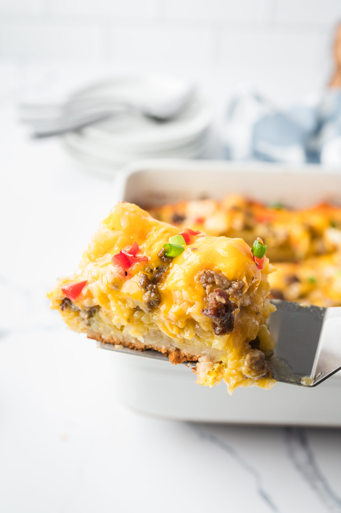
How wide does the hand have to open to take the cooked ground sausage seen at (220, 311)?

about 1.6 cm

How wide does the hand have to open to take the fork seen at (96, 112)?

about 2.2 cm

How wide does the hand have to open to take the diced red bell pepper seen at (126, 260)?

about 1.2 cm

How far back from the lens is the white plate seen at (140, 124)?

about 69.6 cm

